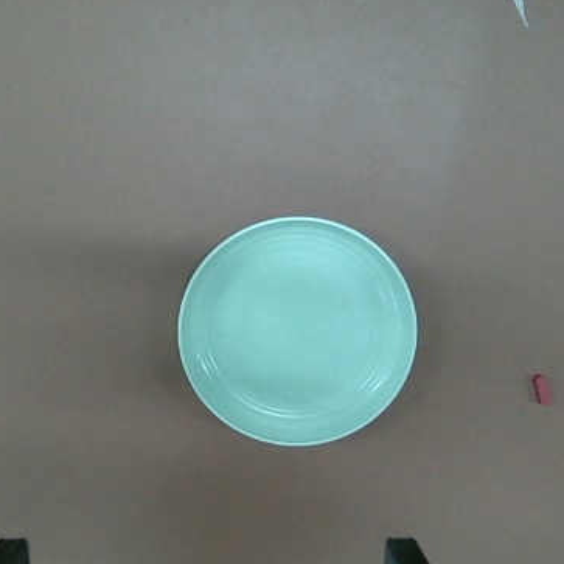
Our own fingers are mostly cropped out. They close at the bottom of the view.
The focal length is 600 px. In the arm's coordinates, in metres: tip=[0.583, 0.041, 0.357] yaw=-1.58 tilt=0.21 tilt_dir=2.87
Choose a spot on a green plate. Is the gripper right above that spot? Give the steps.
Green plate: at (299, 325)
Spot straight below the gripper: (257, 274)
Gap right in the picture: about 0.035 m
Gap up in the picture: about -0.045 m
Picture right, in the arm's axes = (cos(yaw), sin(yaw)) = (cos(-1.58), sin(-1.58)) = (-0.009, -1.000)
Picture up, in the arm's axes = (-sin(yaw), cos(yaw)) = (1.000, -0.009)
Move = gap right * picture right + gap up * picture up = 0.035 * (-0.009, -1.000) + (-0.045) * (1.000, -0.009) = (-0.045, -0.035) m
Target = tip + move = (0.583, 0.041) + (-0.045, -0.035) = (0.538, 0.006) m
Distance to move = sqrt((-0.045)^2 + (-0.035)^2) = 0.057 m
Lined up (within 0.02 m)? 0.057 >= 0.02, so no
